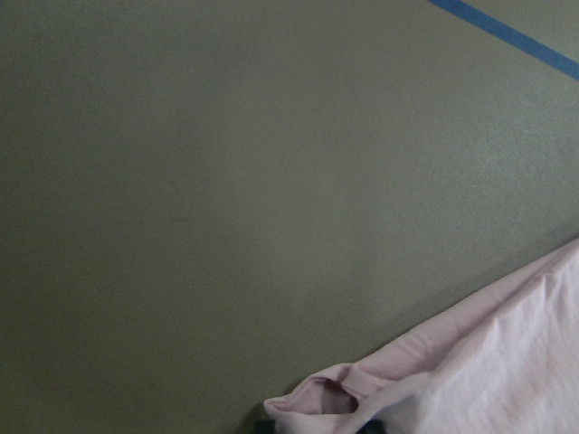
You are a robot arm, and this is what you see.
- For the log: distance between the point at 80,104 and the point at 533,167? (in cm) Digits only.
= 21.8
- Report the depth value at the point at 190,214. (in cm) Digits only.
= 18.3
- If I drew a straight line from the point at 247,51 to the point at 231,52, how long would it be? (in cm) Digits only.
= 0.8
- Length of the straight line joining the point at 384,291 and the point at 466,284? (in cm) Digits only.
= 3.9
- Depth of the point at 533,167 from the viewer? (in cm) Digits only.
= 20.9
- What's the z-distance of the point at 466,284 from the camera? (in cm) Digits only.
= 19.1
